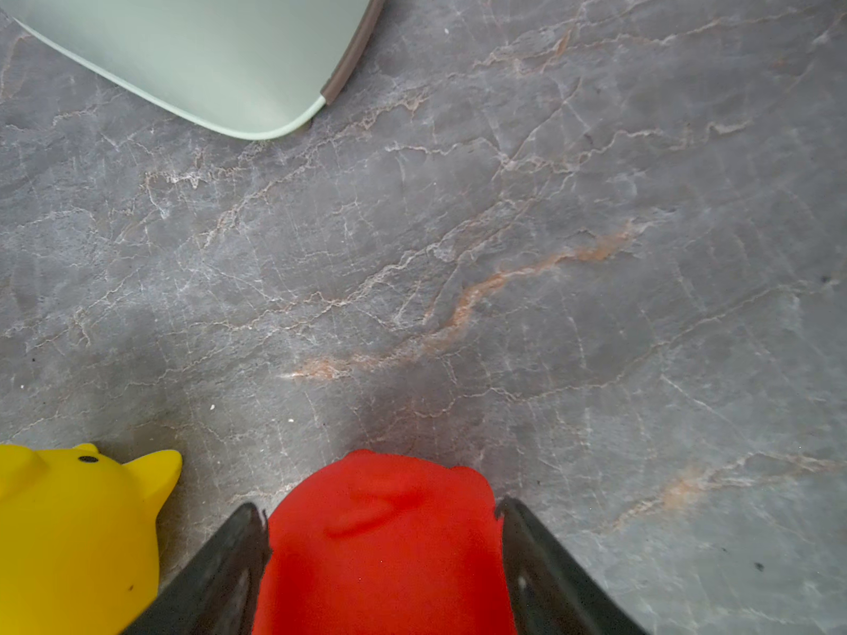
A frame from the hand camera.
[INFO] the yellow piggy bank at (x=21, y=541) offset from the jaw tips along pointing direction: 16 mm
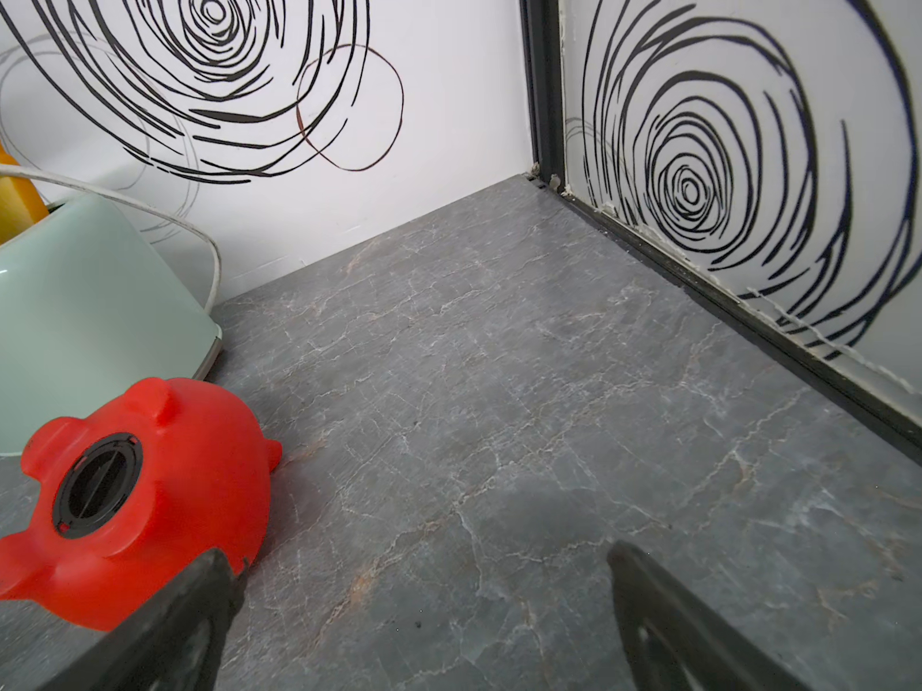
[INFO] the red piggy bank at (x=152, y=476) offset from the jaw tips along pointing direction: 63 mm
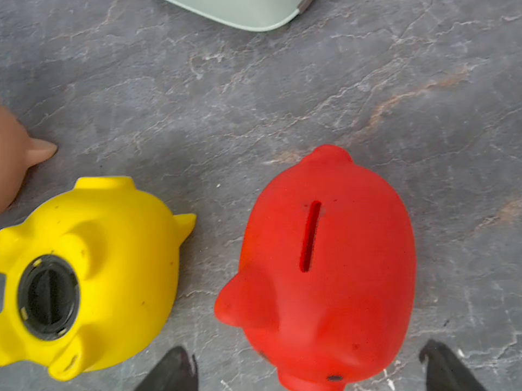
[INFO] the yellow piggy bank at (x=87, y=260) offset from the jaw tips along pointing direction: 94 mm
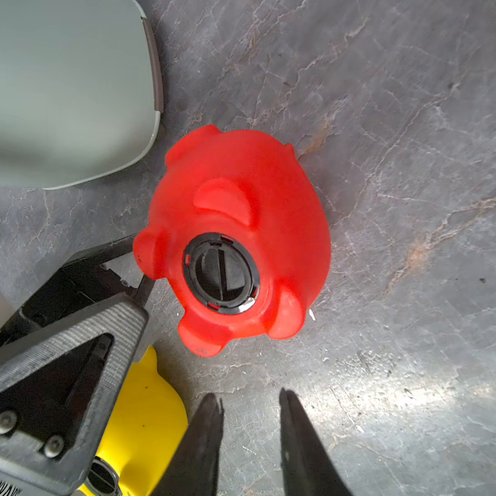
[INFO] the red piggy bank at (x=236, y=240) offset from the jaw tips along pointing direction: 56 mm
